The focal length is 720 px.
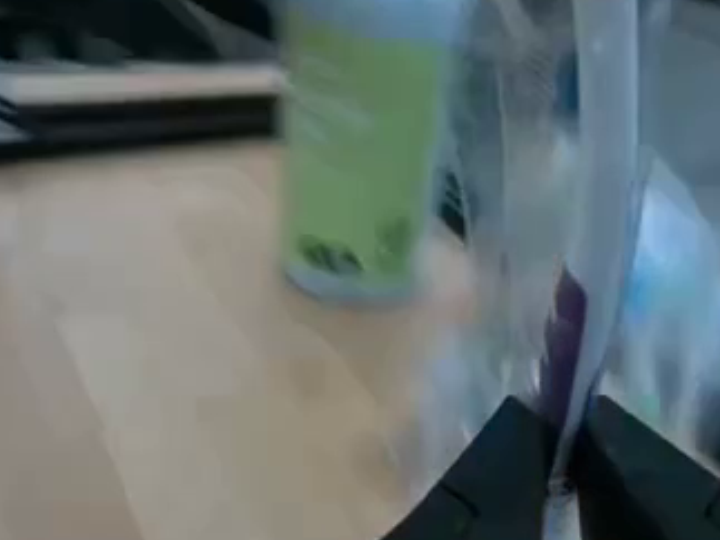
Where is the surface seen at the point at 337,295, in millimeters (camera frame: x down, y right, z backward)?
(18, -13, -493)

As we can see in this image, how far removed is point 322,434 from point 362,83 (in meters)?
0.196

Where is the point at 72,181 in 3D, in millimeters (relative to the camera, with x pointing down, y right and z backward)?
(-66, -215, -597)

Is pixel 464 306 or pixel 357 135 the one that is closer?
pixel 357 135

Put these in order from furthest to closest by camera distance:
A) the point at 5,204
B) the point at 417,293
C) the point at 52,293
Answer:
the point at 5,204 > the point at 417,293 > the point at 52,293

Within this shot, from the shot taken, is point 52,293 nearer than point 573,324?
No

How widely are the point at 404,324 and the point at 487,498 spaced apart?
1.379 ft

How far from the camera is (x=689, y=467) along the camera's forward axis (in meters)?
0.073

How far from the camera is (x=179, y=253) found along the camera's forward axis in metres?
0.532

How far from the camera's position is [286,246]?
1.646 ft

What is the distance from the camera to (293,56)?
43.4 cm

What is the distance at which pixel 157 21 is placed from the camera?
277 mm

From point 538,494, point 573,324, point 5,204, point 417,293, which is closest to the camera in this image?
point 538,494

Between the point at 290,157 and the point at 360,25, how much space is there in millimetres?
100

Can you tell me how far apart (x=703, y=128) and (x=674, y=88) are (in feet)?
1.915

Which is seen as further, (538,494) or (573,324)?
(573,324)

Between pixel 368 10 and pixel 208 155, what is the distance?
30.5 cm

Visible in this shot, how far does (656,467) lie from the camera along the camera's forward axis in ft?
0.242

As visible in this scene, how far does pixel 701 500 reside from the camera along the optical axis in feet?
0.214

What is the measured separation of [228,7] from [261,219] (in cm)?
27.1

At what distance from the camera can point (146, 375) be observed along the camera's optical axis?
42.8 cm

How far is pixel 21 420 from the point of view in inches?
15.48

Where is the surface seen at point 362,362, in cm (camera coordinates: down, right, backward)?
(5.8, 0.3, -45.3)
